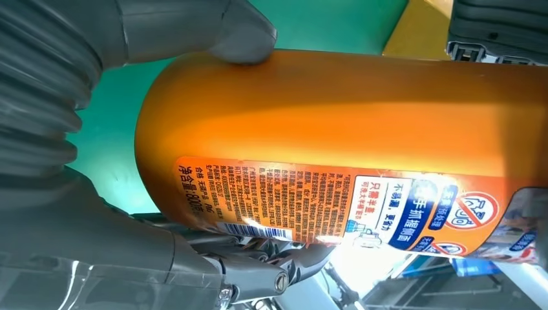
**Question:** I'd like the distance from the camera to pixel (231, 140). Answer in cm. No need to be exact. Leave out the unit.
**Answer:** 9

